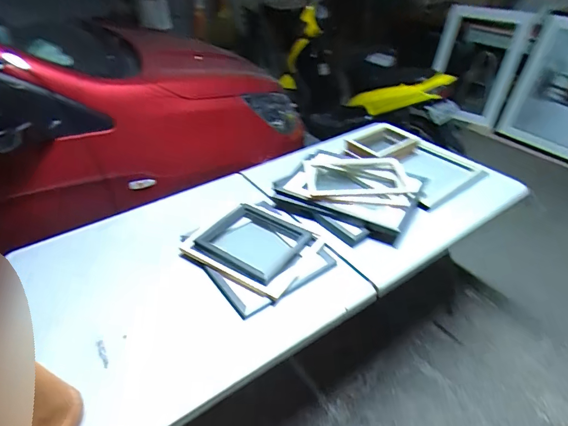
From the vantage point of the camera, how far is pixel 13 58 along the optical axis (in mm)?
1211

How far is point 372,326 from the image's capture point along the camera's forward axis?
1634 mm

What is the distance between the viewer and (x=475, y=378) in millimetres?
1537

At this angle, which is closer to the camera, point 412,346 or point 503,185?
point 503,185

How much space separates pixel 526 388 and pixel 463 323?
1.067ft

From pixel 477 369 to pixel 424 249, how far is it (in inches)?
30.48

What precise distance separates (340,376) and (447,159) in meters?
1.017

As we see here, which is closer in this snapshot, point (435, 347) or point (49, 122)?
point (49, 122)

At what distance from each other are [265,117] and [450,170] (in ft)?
2.873

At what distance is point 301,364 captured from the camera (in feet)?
4.848

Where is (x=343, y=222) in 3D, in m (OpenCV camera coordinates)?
(0.182, 0.029, 1.128)

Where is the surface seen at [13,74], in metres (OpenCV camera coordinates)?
(-0.801, -0.412, 1.097)

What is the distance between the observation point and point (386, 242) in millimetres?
1104

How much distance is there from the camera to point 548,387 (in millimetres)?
1502

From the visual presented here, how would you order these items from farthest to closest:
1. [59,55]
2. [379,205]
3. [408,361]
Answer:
1. [408,361]
2. [59,55]
3. [379,205]

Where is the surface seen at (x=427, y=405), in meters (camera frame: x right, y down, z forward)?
(0.552, 0.740, 1.425)

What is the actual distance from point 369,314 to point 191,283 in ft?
3.058

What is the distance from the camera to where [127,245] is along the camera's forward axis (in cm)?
111.7

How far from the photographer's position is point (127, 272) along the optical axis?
107.7cm

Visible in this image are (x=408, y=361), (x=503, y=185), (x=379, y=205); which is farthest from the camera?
(x=408, y=361)

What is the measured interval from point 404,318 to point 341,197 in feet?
2.810

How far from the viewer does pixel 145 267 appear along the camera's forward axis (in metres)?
1.073

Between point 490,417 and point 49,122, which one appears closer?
point 49,122
